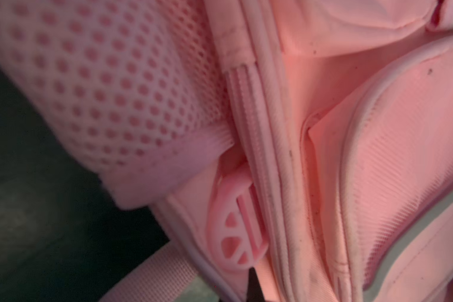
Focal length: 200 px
- How close are the fingertips to the half-round pink plastic buckle located at (237, 229), distance-wise? Tell me briefly.
- That's about 0.022 metres.
